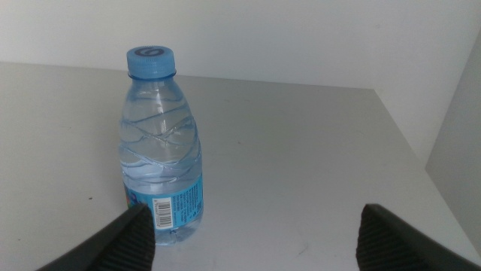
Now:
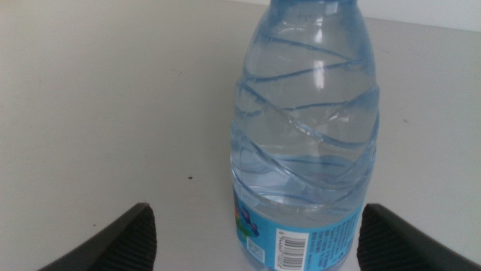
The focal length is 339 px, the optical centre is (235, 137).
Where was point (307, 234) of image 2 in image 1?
[169, 198]
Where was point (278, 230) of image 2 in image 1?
[153, 199]
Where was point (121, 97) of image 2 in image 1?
[18, 149]
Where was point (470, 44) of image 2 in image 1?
[281, 90]
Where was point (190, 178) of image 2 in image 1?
[90, 198]
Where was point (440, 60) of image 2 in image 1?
[261, 102]
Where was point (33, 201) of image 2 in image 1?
out of view
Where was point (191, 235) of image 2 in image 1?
[97, 231]
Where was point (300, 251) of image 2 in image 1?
[168, 210]
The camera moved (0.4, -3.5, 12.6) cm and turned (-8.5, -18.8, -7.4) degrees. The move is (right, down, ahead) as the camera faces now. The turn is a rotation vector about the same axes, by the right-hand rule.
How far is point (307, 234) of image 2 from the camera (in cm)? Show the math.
Match in image 1: (169, 198)
Lens distortion: small
With the camera's turn undone = (169, 198) rotated by (8.5, 18.8, 7.4) degrees = (277, 145)
Disparity in y = 145 - 234 = -89 px
Pixels from centre = 145 - 137 = 8 px
Depth = (focal length × move down - pixels from centre × move ahead) / disparity = (339 × (-3.5) - 8 × 12.6) / (-89) = (-1186.5 - 100.8) / (-89) = -1287.3 / (-89) = 14.5 cm
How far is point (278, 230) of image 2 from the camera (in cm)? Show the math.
Match in image 1: (153, 199)
Lens distortion: small
With the camera's turn undone = (153, 199) rotated by (8.5, 18.8, 7.4) degrees = (262, 143)
Disparity in y = 143 - 230 = -87 px
Pixels from centre = 143 - 137 = 6 px
Depth = (focal length × move down - pixels from centre × move ahead) / disparity = (339 × (-3.5) - 6 × 12.6) / (-87) = (-1186.5 - 75.6) / (-87) = -1262.1 / (-87) = 14.5 cm
